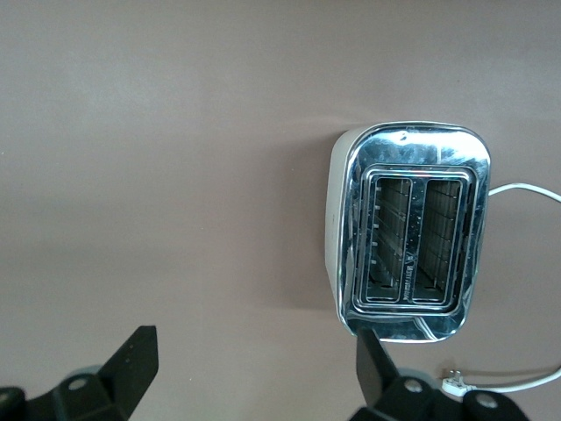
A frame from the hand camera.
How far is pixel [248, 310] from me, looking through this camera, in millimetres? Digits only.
586
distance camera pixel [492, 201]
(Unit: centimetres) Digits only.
53.3
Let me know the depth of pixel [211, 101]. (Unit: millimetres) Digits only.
514
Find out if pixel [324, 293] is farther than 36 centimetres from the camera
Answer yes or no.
yes
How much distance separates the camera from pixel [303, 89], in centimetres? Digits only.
50.7
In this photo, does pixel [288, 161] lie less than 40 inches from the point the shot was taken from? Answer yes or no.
yes
